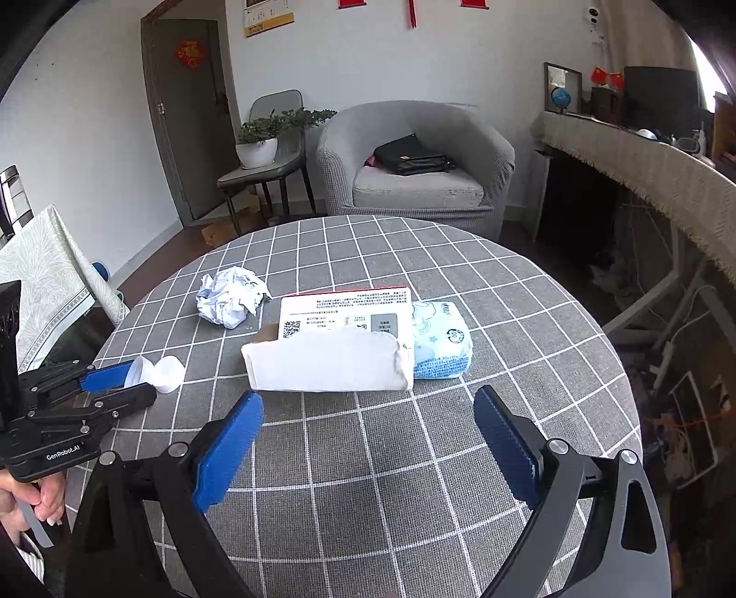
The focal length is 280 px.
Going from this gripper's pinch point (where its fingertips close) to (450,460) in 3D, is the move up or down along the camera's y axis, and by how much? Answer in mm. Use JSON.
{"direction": "down", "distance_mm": 41}

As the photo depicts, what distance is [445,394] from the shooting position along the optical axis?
15.7cm

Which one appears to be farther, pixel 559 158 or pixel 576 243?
pixel 576 243

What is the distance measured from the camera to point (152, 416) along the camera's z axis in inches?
5.99

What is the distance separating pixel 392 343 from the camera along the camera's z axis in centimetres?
11.1

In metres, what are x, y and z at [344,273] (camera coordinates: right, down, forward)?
(-0.021, -0.034, 0.260)

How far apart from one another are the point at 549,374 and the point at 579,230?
1.452m

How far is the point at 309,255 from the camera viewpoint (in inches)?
11.48

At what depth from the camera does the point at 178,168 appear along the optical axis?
175.2 centimetres

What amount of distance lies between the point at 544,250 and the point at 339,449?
1.460 meters

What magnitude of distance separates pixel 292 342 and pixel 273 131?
53.98 inches

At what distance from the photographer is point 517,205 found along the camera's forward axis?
1.384 metres

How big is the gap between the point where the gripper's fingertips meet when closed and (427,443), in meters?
0.047

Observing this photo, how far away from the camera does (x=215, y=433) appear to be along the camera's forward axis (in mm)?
77

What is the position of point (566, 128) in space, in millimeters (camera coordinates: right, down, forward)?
(860, -786, 797)

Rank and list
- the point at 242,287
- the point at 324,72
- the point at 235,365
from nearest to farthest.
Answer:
the point at 235,365 < the point at 242,287 < the point at 324,72

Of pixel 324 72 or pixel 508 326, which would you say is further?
pixel 324 72

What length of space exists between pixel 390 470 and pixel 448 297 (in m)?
0.143

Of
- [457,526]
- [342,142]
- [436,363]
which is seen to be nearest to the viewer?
[457,526]

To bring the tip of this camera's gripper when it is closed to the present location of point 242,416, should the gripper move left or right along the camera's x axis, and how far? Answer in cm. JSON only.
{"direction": "left", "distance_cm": 4.8}

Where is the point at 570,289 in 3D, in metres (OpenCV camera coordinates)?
(0.884, -0.090, 0.996)

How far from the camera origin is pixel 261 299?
0.242 meters

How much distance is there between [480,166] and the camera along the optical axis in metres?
0.912

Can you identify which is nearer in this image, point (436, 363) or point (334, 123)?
point (436, 363)

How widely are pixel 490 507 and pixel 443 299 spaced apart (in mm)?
158

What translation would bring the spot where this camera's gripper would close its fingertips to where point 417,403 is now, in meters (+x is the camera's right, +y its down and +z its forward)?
(0.028, 0.017, 0.026)

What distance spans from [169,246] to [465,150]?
2.106 meters
